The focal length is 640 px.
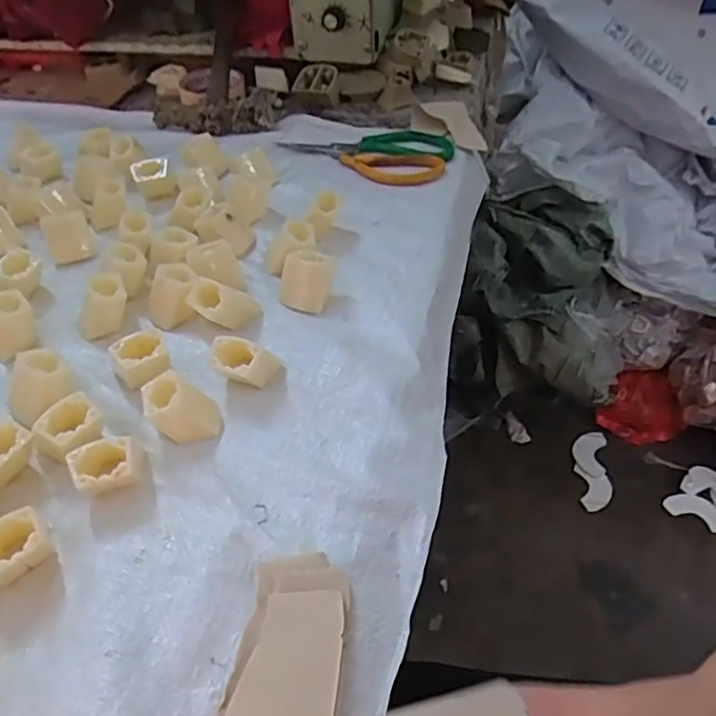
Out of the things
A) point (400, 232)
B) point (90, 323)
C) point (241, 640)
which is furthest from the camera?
point (400, 232)

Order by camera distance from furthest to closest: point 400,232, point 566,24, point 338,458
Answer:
point 566,24 > point 400,232 > point 338,458

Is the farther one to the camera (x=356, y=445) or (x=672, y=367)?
(x=672, y=367)

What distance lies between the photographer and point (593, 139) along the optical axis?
3.979 ft

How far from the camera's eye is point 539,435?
4.308 ft

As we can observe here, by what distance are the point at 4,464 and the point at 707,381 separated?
119.6 centimetres

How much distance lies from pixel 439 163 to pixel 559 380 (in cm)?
60.3

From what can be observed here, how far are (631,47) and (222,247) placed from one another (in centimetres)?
100.2

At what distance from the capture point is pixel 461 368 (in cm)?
119.7

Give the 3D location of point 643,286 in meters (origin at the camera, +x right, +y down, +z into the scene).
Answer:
(0.540, -0.135, 1.211)

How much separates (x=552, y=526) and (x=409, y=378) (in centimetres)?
83.7

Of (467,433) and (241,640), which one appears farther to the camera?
(467,433)

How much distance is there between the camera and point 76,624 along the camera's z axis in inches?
12.55

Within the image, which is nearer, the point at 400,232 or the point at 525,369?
the point at 400,232

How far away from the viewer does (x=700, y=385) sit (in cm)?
123.6

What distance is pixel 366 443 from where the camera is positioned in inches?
15.88

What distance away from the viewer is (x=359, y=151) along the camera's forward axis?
26.78 inches

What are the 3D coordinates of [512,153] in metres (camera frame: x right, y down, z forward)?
(0.262, -0.347, 1.087)

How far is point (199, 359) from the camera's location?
0.461 meters

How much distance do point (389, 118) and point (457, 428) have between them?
0.722m

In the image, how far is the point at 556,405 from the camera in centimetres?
133.8

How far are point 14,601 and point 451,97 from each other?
689 millimetres

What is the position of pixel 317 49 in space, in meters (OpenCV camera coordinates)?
(-0.050, -0.376, 0.779)
